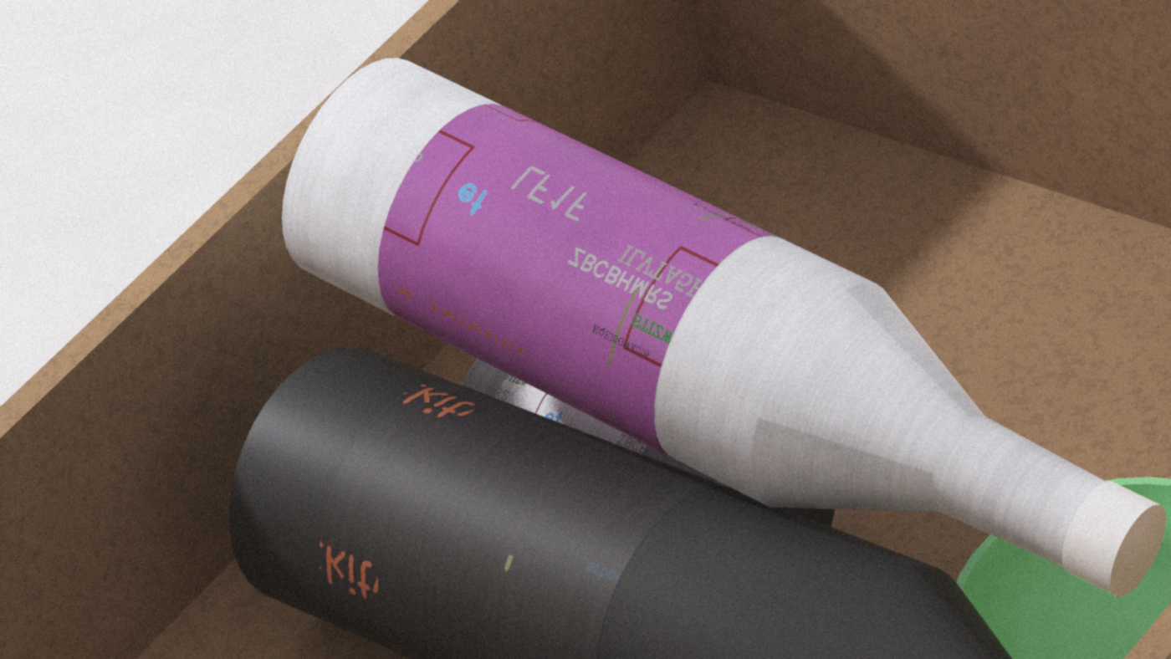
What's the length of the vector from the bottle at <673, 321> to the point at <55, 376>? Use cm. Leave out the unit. 22
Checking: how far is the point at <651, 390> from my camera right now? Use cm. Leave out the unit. 146
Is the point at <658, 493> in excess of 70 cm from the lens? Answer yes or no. Yes.
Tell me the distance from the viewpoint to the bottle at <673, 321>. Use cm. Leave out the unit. 145
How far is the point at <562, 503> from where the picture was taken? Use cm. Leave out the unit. 148
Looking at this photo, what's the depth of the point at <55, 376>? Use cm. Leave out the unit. 154
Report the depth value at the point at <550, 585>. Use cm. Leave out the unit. 147
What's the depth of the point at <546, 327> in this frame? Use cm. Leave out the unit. 148
